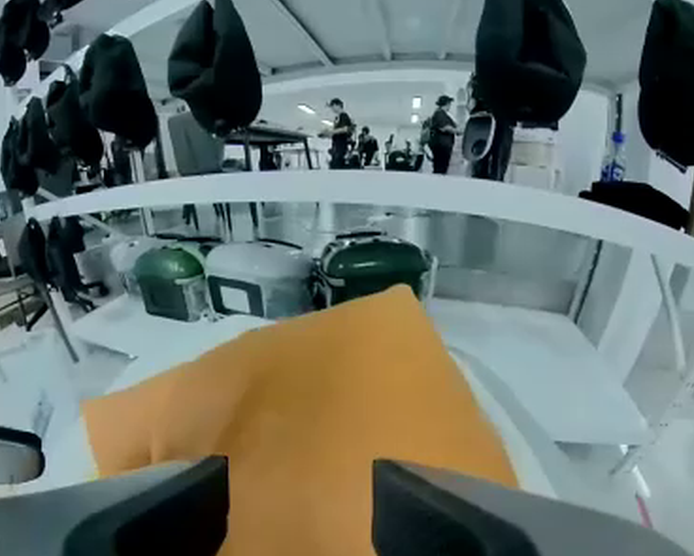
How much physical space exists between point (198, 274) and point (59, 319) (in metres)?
0.69

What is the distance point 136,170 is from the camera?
1.14 m

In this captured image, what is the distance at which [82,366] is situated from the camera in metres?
0.82

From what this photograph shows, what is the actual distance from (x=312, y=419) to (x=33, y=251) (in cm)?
108.3

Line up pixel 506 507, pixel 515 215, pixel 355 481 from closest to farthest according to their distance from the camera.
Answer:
pixel 506 507 → pixel 355 481 → pixel 515 215

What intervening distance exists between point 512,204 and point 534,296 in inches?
31.01

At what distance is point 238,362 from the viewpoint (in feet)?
0.86

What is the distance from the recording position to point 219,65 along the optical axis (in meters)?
0.35

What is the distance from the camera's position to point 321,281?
856 mm

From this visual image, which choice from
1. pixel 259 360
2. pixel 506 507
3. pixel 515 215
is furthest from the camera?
pixel 515 215

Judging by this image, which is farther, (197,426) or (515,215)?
(515,215)

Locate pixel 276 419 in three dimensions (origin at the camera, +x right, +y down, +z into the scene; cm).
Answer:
(-5.4, 11.2, 20.3)

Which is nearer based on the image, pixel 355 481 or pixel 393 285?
pixel 355 481

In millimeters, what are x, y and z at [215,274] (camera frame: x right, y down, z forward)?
(-405, -20, 831)

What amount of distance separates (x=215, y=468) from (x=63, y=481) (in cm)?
57.5

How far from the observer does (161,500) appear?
0.05 metres

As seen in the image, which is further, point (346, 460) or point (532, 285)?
point (532, 285)

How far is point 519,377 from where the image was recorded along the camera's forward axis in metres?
0.71

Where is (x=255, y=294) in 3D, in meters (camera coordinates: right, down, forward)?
(-0.262, 0.046, 0.792)

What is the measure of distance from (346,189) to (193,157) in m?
1.71

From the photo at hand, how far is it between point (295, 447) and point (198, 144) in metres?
1.98

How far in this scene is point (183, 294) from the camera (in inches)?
32.28

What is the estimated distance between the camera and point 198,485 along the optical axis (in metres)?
0.06
